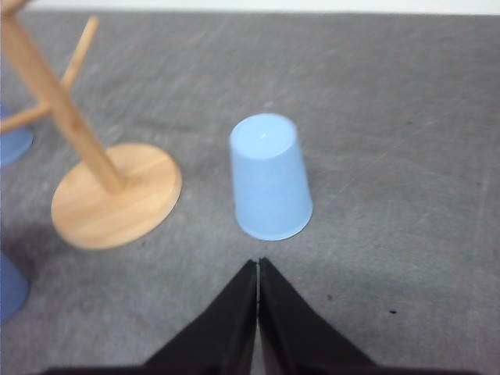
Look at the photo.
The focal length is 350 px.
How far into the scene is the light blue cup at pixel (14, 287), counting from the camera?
13.0 inches

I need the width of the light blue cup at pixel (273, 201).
2.7 inches

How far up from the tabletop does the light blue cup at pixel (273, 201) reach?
4.2 inches

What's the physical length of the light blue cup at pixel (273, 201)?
4.9 inches

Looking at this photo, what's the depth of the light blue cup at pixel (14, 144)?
18.8 inches

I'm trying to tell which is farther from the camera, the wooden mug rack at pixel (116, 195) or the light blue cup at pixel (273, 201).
the wooden mug rack

